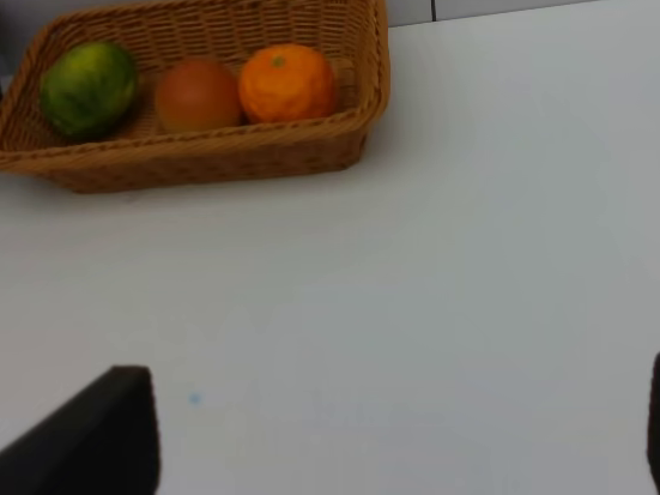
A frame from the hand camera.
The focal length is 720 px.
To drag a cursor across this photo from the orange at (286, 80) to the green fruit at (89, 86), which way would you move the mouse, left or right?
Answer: left
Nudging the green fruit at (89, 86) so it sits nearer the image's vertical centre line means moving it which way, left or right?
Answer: right
